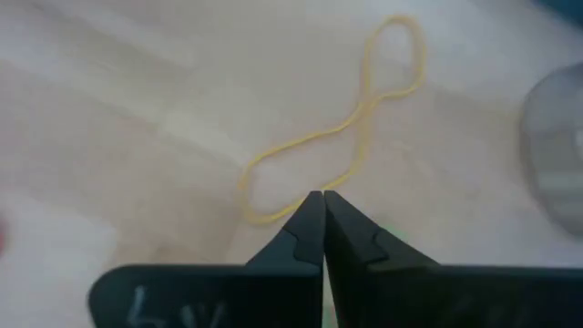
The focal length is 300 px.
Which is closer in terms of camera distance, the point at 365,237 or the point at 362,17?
the point at 365,237

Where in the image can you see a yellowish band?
(351, 137)

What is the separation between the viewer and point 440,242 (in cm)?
16.5

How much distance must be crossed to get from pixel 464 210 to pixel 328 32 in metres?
0.129

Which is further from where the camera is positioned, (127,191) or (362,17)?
(362,17)

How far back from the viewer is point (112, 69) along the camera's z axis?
139 millimetres

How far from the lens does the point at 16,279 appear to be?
0.119 meters

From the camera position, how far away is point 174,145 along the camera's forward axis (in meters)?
0.140

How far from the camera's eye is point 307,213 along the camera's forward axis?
0.286 feet

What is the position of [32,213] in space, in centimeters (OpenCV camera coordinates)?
(-10.9, 2.1, 12.3)

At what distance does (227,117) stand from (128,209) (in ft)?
0.201

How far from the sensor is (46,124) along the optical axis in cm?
12.9

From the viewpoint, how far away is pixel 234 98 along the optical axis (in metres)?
0.150

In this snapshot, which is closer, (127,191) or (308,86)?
(127,191)

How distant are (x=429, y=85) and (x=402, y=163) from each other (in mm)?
54

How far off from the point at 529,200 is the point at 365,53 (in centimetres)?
13.7

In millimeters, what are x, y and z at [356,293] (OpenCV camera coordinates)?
(15, 29, 66)

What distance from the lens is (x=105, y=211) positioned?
130 millimetres
